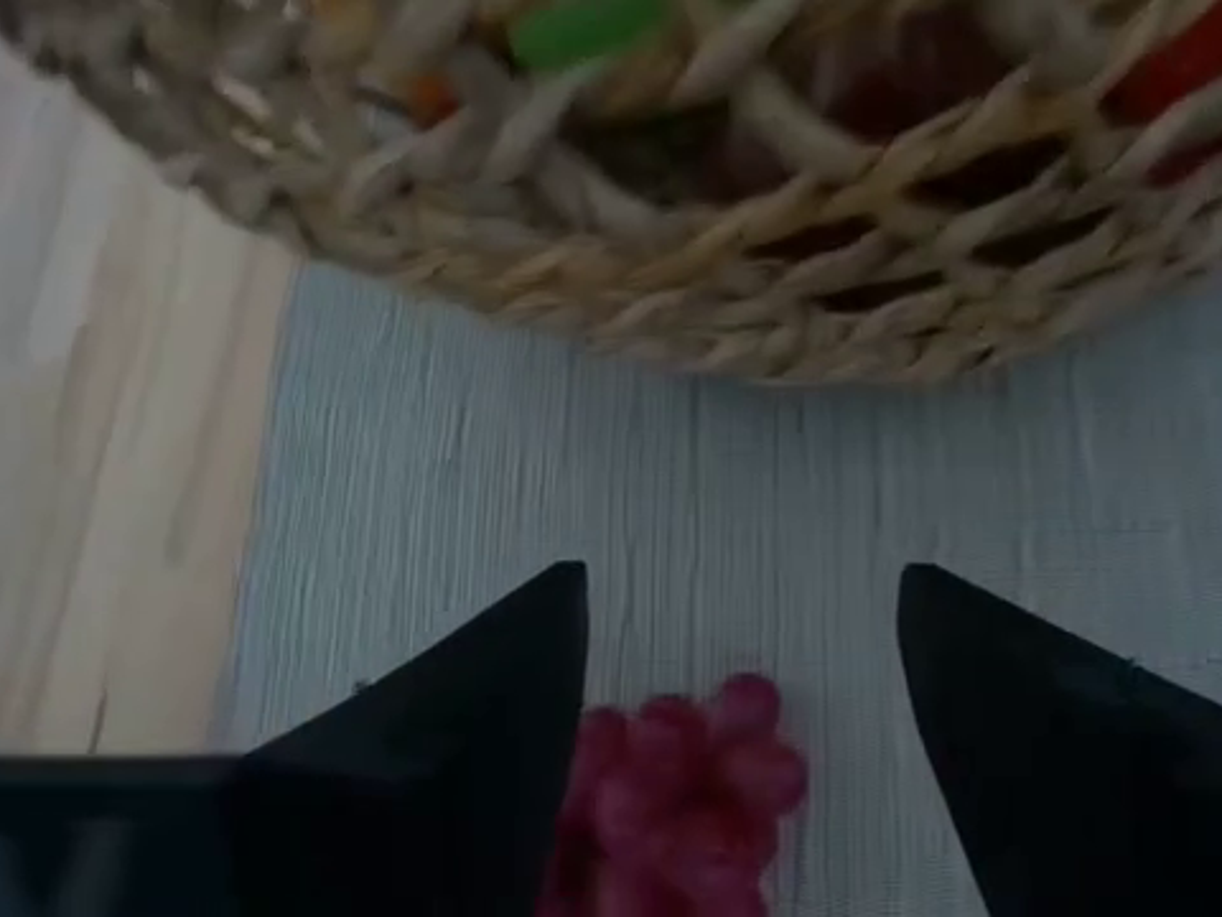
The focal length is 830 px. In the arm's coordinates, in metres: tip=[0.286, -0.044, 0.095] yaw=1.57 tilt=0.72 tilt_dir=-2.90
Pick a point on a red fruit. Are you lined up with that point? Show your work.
Red fruit: pixel (742, 709)
Spot straight below the gripper: (812, 681)
Gap right in the image ≈ -0.015 m
Gap up in the image ≈ -0.007 m
Image right, in the arm's axes = (cos(yaw), sin(yaw)) = (cos(1.57), sin(1.57)) = (0.001, 1.000)
Image up, in the arm's axes = (-sin(yaw), cos(yaw)) = (-1.000, 0.001)
Move = gap right × image right + gap up × image up = -0.015 × (0.001, 1.000) + (-0.007) × (-1.000, 0.001) = (0.007, -0.015) m
Target = tip + move = (0.286, -0.044) + (0.007, -0.015) = (0.293, -0.059) m
Length of the move = √(0.007² + (-0.015)²) = 0.017 m
Lined up (within 0.02 m)? 0.017 < 0.02, so yes
